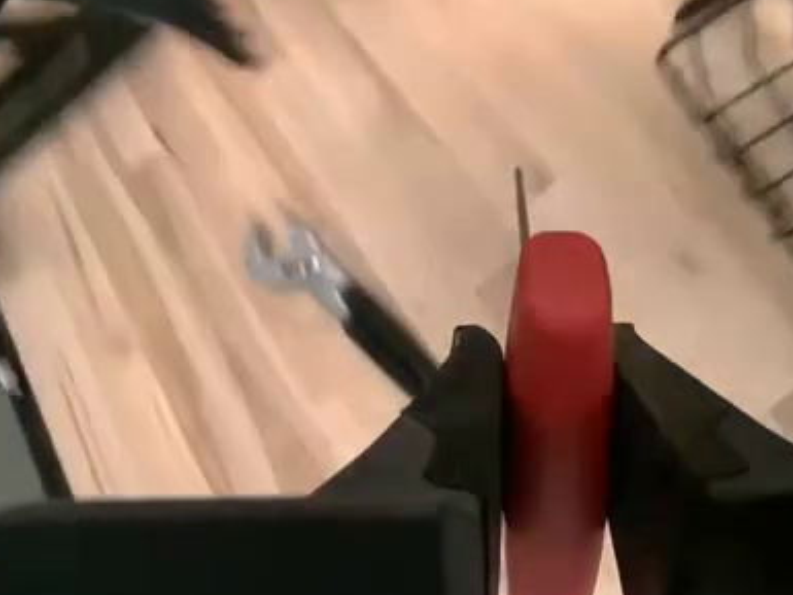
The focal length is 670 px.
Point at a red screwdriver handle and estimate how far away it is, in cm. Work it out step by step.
Pixel: (559, 338)
Edge pixels: (512, 420), (611, 421)
Span in pixels = √((611 − 512)² + (421 − 420)²) = 99 px
Physical span ≈ 1.2 cm
Depth = focal length × physical span / span in pixels = 670 × 1.2 / 99 = 8.1 cm
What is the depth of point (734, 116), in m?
0.403
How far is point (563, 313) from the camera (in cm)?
7.8
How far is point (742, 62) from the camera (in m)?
0.410
